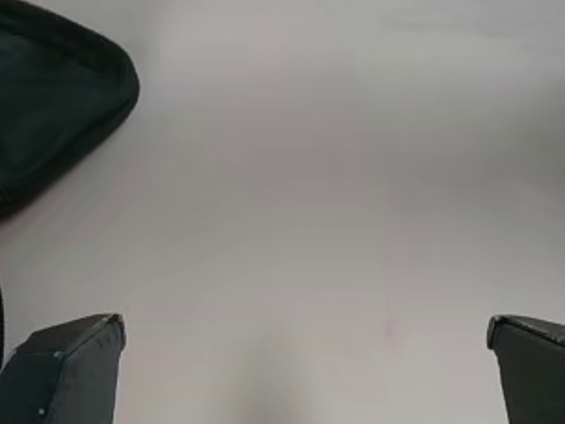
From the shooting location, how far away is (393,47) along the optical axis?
0.935 ft

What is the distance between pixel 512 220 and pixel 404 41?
0.094 meters

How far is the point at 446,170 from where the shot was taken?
239 mm

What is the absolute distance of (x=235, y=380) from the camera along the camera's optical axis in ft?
0.586

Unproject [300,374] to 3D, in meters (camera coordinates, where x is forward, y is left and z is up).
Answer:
(0.181, -0.004, -0.041)

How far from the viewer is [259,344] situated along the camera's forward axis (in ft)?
0.611

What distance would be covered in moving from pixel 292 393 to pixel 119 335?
7.2cm

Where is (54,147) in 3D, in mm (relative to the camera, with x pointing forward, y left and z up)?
(218, 68, 19)

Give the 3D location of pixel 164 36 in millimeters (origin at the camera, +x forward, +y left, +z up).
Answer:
(278, 44, 65)

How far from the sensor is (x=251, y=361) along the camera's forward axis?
18.3 centimetres

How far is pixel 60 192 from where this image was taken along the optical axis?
0.723 ft

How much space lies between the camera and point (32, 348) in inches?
3.03

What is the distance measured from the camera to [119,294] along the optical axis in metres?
0.194

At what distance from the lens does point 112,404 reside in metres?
0.097
